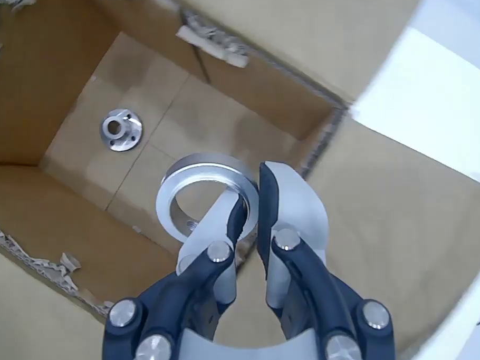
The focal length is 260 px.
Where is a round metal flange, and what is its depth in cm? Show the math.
Location: (121, 129)
Opposite edges: (107, 146), (135, 114)
Span in pixels = √((135 - 107)² + (146 - 114)²) = 43 px
Actual span ≈ 5.6 cm
Depth = focal length × actual span / span in pixels = 260 × 5.6 / 43 = 33.9 cm
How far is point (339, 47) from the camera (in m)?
0.174
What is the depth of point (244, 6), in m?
0.175
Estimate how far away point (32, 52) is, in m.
0.252
